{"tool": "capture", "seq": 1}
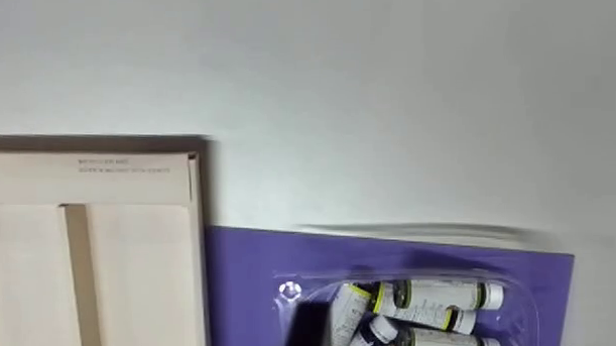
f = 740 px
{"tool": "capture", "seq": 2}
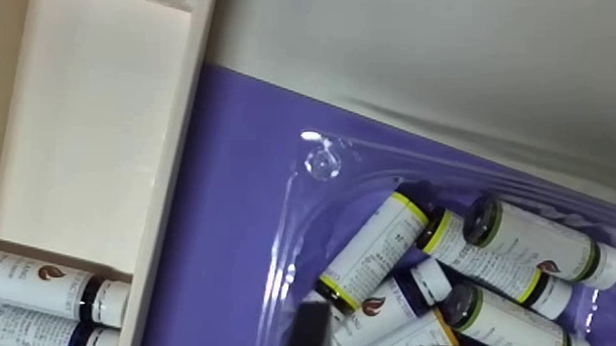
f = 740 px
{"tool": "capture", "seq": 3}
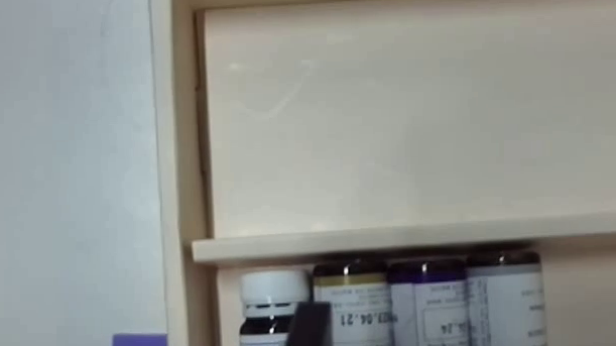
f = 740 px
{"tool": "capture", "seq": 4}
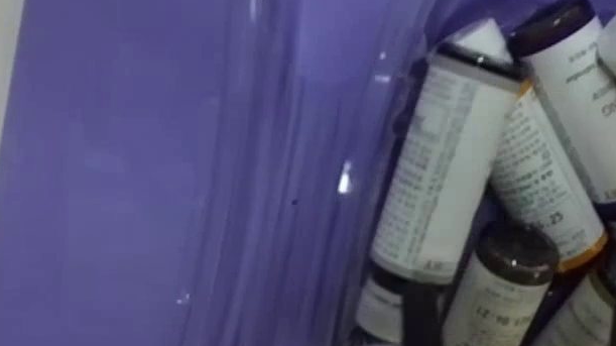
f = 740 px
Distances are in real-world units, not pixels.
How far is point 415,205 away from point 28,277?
A string stretched from point 415,205 to point 28,277 would measure 0.133 metres.
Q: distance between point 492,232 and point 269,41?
The direct distance between point 492,232 and point 269,41 works out to 0.087 metres.
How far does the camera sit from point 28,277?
The depth of point 28,277 is 0.253 metres.
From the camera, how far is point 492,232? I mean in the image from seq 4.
The z-distance from the camera to point 492,232 is 0.202 metres.
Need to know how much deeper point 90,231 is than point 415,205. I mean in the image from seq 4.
Along the optical axis, point 90,231 is offset behind point 415,205 by 0.043 metres.
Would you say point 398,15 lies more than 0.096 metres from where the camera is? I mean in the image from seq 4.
yep
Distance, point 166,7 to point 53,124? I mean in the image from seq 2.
The distance separating point 166,7 and point 53,124 is roughly 0.079 metres.
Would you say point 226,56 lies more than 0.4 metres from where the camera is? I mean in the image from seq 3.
nope
